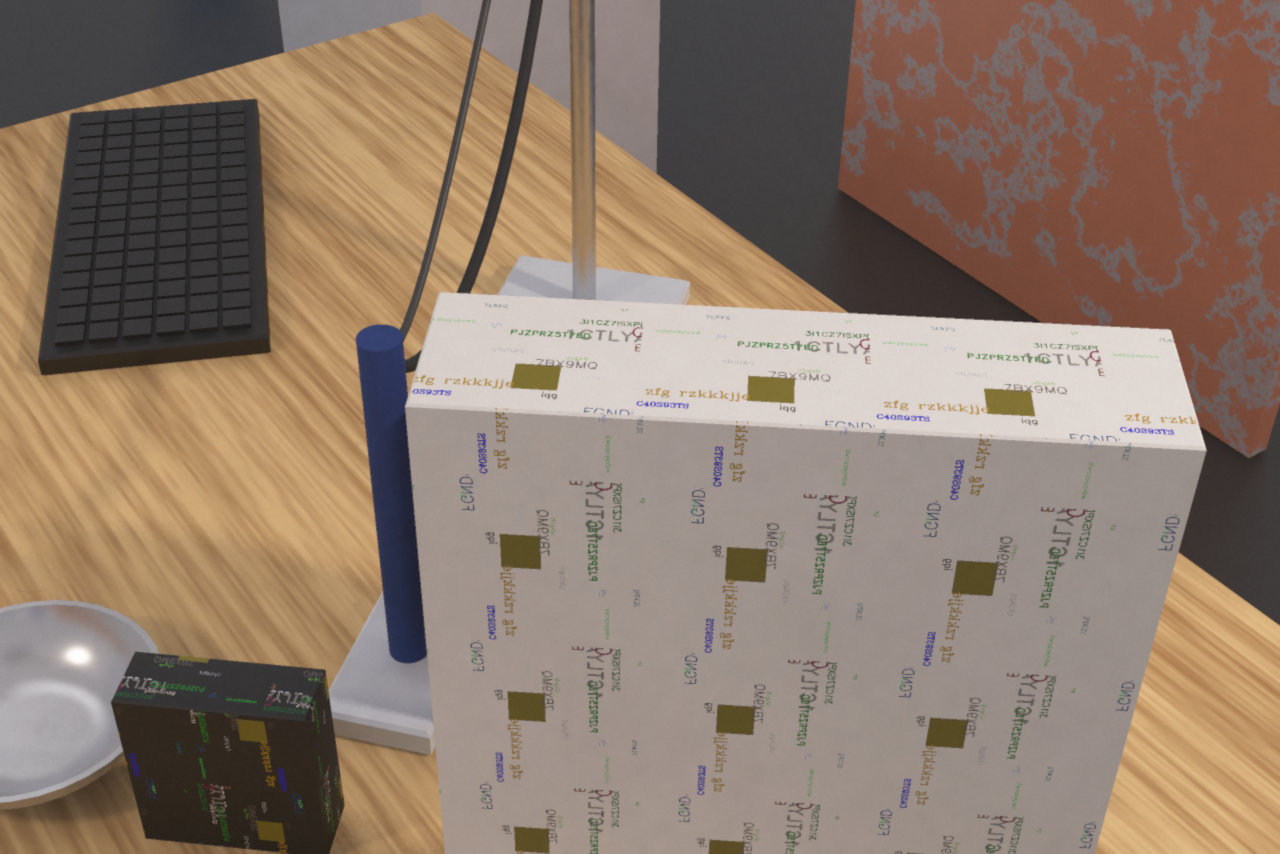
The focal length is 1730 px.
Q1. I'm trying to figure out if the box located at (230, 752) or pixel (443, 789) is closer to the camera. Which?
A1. pixel (443, 789)

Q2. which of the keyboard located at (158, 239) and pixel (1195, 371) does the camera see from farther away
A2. pixel (1195, 371)

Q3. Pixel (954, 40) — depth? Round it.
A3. 86 inches

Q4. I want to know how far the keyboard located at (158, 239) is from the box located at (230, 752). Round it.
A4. 19 inches

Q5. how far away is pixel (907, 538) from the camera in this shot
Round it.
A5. 19 inches

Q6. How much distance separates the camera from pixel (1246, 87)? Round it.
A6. 72 inches

